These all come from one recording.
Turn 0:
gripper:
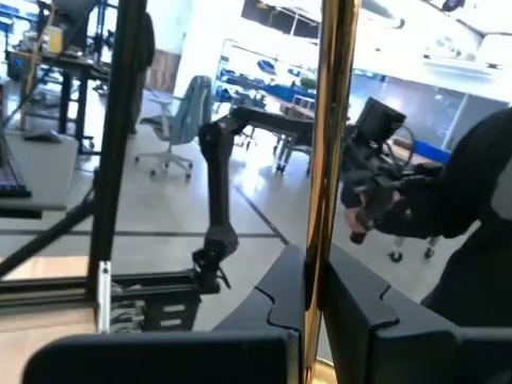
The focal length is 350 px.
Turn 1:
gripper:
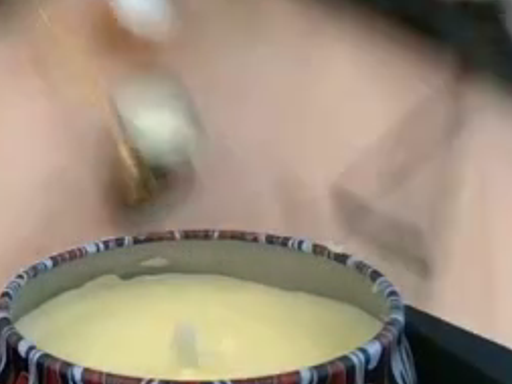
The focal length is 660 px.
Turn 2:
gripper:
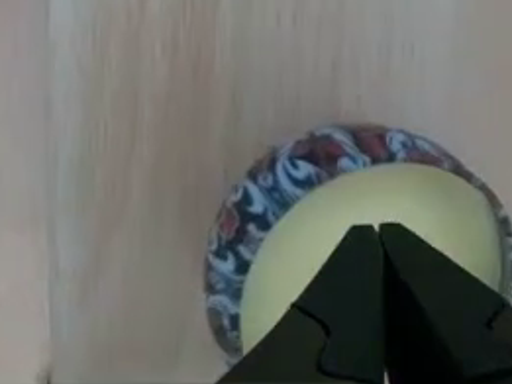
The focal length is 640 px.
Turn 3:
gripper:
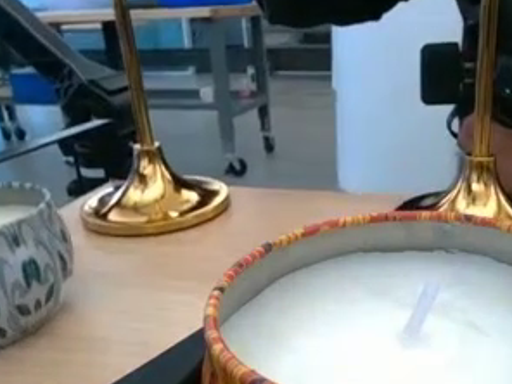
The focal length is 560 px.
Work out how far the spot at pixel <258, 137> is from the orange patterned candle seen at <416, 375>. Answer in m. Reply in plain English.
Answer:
I'd say 3.59 metres.
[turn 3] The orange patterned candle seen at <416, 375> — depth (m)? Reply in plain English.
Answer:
About 0.07 metres from the camera.
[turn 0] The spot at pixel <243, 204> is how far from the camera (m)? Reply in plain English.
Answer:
Close to 3.78 metres.
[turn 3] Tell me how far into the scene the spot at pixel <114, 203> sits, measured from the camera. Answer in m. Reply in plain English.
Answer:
0.26 metres, roughly.
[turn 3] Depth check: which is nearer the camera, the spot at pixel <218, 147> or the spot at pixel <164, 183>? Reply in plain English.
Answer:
The spot at pixel <164, 183> is closer.
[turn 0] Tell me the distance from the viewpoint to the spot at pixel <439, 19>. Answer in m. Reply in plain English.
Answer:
Somewhere near 4.53 metres.
